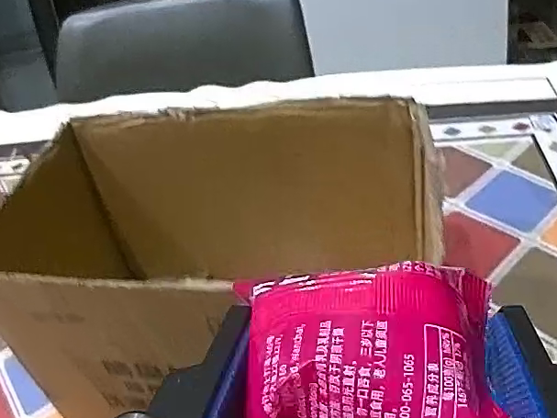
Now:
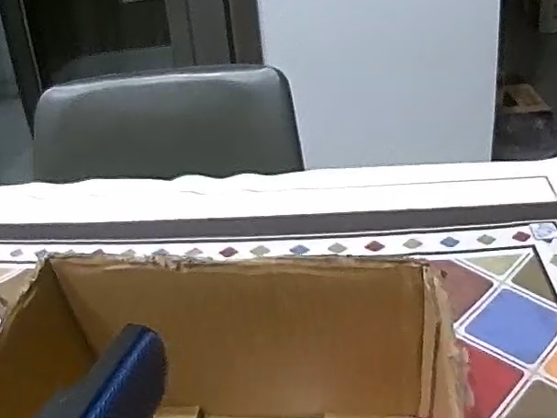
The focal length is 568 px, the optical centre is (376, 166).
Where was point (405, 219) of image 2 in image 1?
hidden
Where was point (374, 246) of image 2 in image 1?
hidden
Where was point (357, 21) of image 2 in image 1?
out of view
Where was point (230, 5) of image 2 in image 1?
out of view
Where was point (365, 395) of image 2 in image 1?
[364, 249]
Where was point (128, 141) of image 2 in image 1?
[146, 60]
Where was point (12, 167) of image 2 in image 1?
hidden
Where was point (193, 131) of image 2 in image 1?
[208, 47]
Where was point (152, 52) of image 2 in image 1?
hidden
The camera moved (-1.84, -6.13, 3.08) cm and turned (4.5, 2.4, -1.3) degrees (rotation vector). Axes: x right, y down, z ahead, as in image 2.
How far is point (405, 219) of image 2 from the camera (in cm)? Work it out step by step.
Match in image 1: hidden, so can't triangulate
Estimated depth: about 57.3 cm
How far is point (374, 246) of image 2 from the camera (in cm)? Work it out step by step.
Match in image 1: hidden, so can't triangulate
Estimated depth: about 53.5 cm
